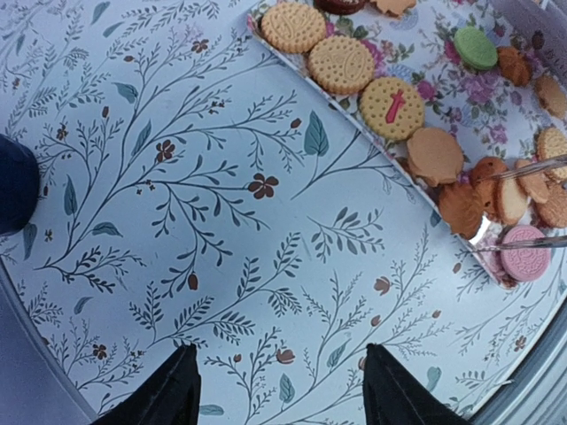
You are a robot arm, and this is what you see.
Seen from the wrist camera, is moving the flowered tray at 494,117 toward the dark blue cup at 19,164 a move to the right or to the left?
left
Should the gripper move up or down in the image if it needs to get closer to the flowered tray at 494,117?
up
